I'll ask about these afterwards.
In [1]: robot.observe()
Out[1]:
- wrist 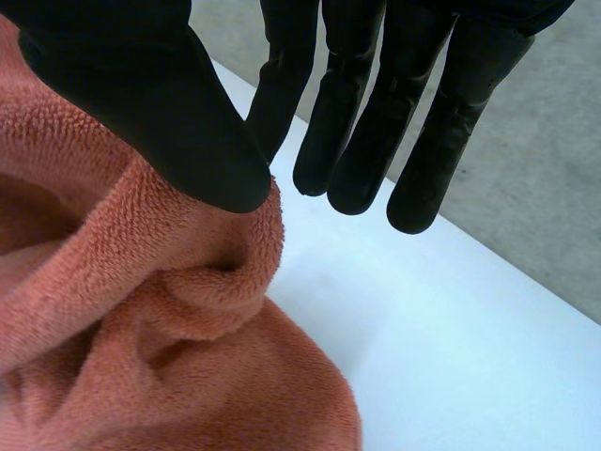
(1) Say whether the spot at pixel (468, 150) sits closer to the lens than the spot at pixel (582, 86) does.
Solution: No
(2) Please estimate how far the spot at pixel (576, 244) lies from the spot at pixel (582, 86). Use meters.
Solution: 0.21 metres
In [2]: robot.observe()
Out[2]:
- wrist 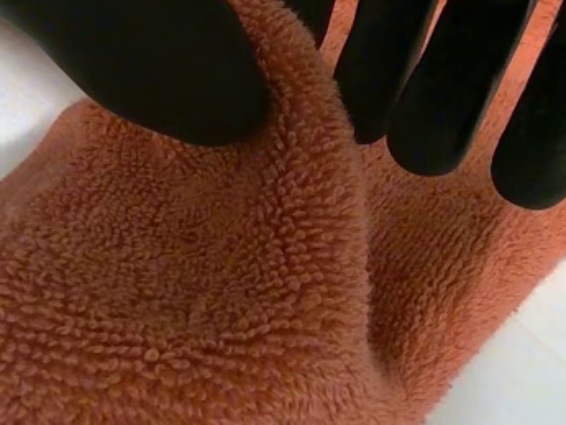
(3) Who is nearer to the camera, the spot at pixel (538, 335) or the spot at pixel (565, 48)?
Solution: The spot at pixel (565, 48)
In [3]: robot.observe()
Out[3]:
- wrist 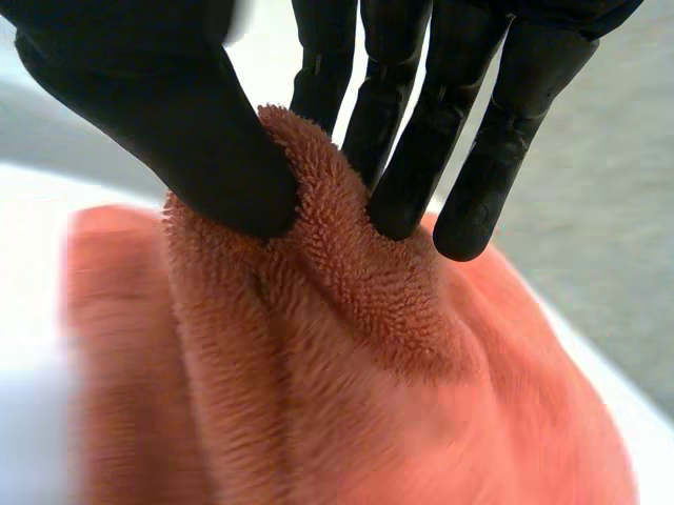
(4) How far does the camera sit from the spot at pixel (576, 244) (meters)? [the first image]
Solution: 0.52 metres
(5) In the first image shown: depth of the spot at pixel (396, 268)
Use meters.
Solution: 0.42 metres
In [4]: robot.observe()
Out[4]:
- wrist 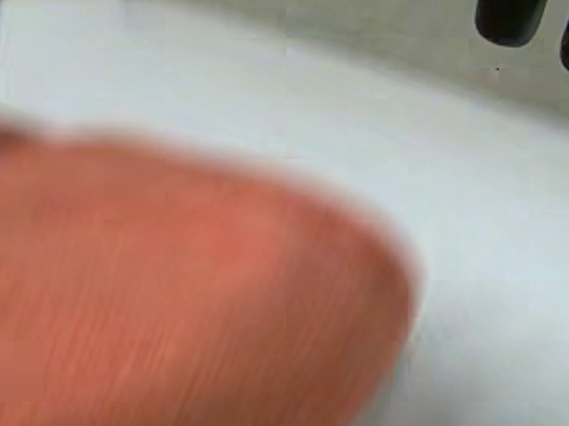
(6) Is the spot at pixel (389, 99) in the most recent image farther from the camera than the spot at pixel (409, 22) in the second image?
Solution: Yes
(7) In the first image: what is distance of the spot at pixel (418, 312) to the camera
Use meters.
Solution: 0.38 metres
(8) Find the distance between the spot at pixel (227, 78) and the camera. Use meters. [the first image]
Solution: 0.72 metres
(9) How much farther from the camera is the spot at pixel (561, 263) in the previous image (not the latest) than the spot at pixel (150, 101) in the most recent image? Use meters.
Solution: 1.56 metres
